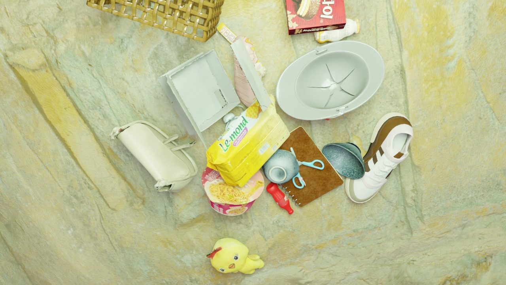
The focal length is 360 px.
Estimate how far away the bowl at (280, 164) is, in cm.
103.3
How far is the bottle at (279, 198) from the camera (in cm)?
112.0
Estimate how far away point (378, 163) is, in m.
0.967
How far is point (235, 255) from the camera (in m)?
1.139
